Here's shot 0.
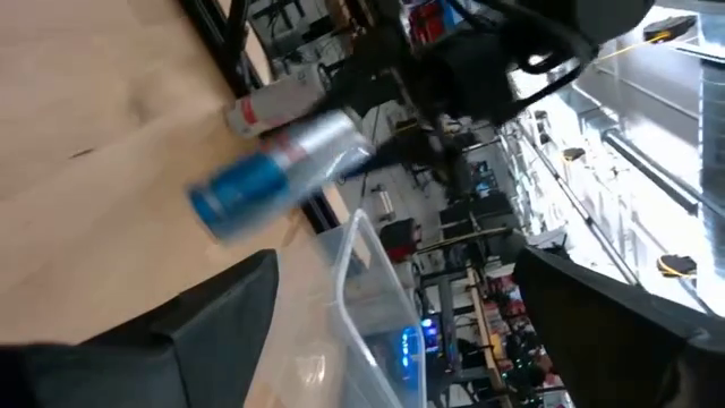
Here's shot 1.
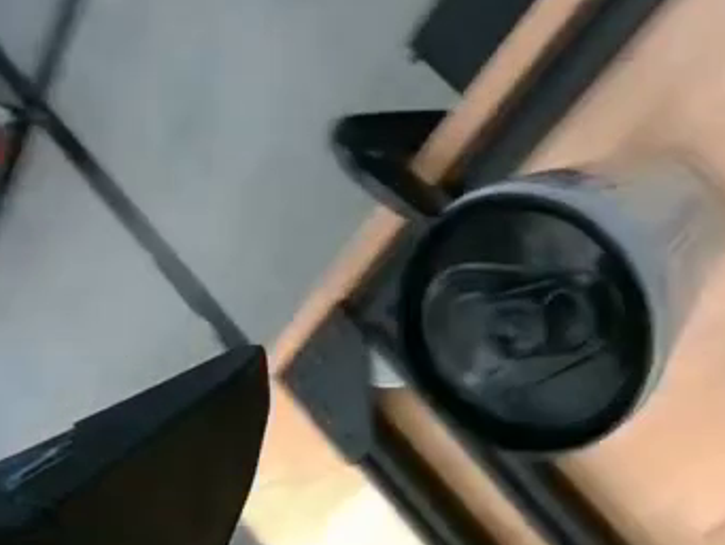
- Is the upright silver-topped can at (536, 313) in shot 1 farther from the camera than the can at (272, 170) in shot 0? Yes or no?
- no
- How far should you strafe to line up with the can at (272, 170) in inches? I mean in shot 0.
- left by 2.8 inches
